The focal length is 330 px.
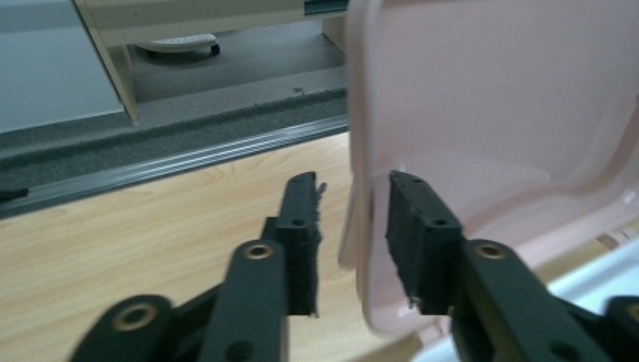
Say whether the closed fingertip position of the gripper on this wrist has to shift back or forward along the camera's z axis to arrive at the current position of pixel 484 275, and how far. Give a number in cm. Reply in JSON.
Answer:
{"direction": "back", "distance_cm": 5.3}

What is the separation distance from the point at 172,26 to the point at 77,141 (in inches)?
23.00

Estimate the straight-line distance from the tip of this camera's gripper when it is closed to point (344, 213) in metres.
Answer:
0.256

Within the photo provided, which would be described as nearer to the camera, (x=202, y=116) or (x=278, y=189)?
(x=278, y=189)

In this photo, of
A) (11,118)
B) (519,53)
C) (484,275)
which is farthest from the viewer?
(11,118)

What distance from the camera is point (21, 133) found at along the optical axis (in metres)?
1.289

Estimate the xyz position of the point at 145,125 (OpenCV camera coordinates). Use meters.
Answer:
(-0.725, -0.230, 1.353)

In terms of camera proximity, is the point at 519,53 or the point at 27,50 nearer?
the point at 519,53

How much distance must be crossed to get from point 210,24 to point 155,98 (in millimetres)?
448

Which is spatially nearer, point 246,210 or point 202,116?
point 246,210

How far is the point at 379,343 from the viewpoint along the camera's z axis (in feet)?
0.910

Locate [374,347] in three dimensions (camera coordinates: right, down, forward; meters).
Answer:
(0.046, 0.140, 0.275)

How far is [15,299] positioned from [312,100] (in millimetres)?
1349

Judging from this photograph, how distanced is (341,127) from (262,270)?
4.463 feet

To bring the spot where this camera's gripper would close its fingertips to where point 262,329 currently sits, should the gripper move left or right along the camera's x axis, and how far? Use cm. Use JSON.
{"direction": "left", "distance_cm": 1.8}

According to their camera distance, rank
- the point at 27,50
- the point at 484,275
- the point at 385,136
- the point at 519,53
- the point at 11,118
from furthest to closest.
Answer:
the point at 11,118, the point at 27,50, the point at 519,53, the point at 385,136, the point at 484,275

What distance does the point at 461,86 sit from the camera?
14.0 centimetres

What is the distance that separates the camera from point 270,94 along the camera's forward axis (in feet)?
5.056

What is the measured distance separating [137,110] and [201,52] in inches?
22.21

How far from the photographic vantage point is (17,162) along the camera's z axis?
3.892ft

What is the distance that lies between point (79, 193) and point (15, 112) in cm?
41.7

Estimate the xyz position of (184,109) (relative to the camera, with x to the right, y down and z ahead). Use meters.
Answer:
(-0.595, -0.317, 1.436)

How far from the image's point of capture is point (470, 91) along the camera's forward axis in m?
0.146

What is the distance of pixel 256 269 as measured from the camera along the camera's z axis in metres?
0.063

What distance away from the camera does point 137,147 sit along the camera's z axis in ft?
4.166

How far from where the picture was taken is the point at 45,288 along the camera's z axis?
294mm

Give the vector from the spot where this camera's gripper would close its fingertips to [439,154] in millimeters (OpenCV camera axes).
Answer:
(48, -20, 44)
